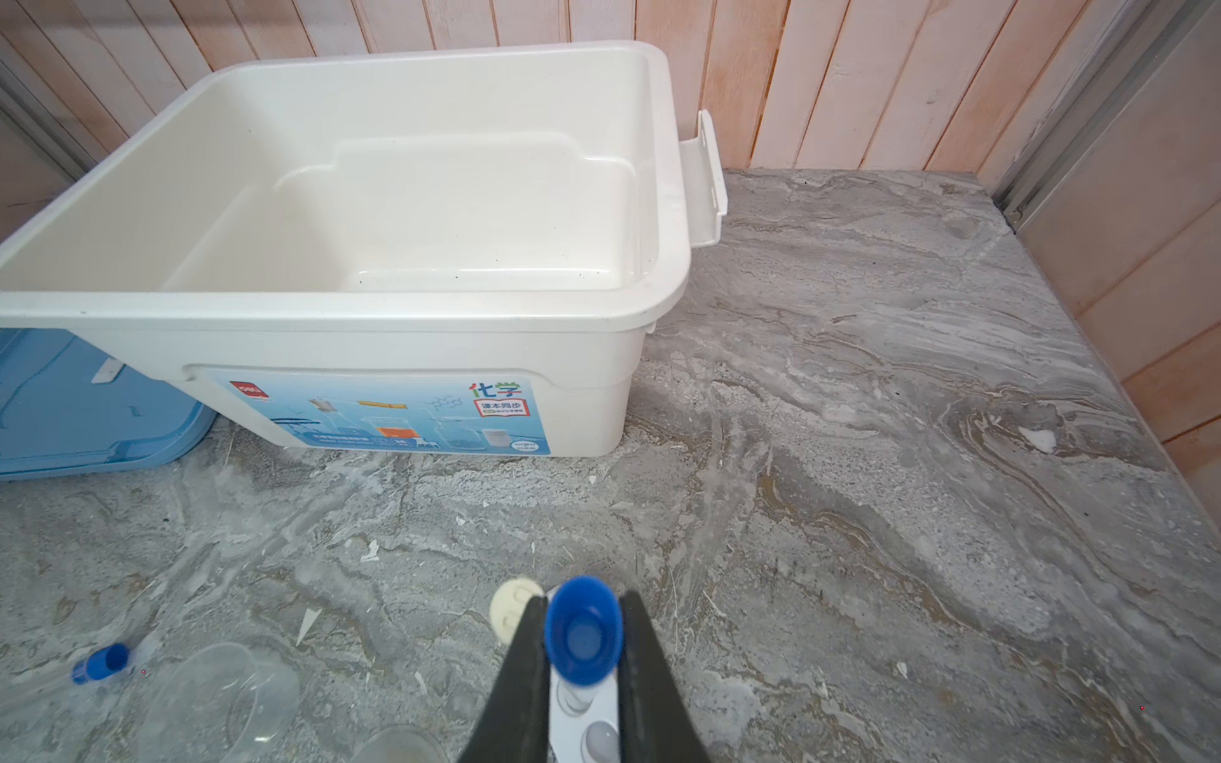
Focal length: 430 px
In the wrist camera image, which vertical direction is the white bin at (383, 247) from the blue cap at (582, 634)? Reply with down or up.
up

What horizontal direction, left or right, takes the white bin at (383, 247) to the blue cap at (582, 634) in this picture?
right

If the robot picked up the blue cap at (582, 634) and carried it to the white bin at (383, 247), would that object end up farther from the camera or closer to it than where it started?
farther

